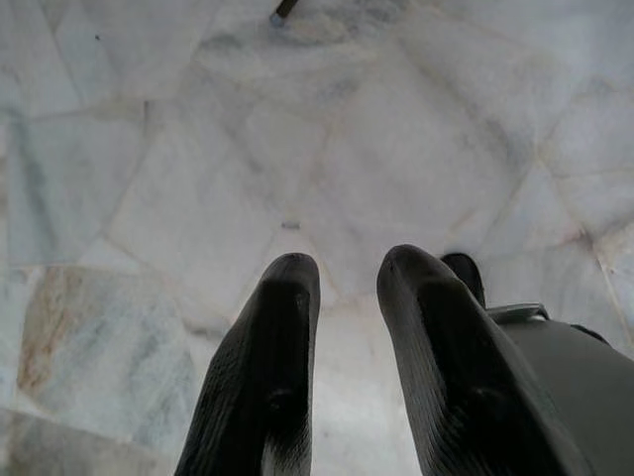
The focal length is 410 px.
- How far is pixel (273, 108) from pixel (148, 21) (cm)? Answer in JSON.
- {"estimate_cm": 36.1}
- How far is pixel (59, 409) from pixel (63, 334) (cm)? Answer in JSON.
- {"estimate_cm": 15.2}
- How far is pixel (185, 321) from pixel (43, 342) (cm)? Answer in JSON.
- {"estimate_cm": 34.1}
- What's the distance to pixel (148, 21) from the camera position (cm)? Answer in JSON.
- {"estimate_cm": 85.4}
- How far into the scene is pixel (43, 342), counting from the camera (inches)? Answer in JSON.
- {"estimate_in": 34.0}
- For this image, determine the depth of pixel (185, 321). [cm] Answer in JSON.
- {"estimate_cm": 78.4}
